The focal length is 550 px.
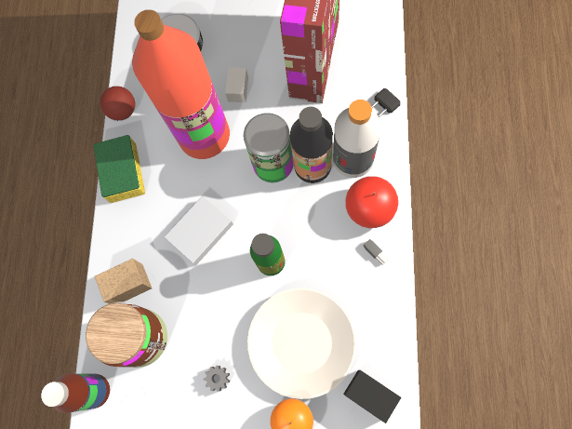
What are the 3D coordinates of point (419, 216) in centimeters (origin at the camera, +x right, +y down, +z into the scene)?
(37.5, 0.5, 157.8)

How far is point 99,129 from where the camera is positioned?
1719 millimetres

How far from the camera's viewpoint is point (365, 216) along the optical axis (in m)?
0.80

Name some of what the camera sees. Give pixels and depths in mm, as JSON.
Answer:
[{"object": "box", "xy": [198, 230], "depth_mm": 853}, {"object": "plate", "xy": [301, 343], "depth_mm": 815}, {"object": "bottle", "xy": [312, 145], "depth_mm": 757}]

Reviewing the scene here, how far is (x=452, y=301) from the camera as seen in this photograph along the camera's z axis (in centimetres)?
150.7

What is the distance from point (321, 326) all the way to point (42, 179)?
1.21 metres

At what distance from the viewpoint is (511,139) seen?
5.326 ft

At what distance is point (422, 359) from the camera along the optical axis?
147.1 cm

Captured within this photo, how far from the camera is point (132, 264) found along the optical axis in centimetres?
81.7

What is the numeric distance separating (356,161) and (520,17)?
1.22m

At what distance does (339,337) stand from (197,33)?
1.810 ft

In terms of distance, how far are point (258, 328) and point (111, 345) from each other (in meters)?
0.21

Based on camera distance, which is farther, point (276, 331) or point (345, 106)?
point (345, 106)

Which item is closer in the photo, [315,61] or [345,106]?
[315,61]

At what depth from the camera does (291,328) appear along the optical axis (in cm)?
82.2

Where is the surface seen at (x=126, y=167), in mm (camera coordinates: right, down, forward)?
(-253, -74, 874)

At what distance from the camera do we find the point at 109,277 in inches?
32.04
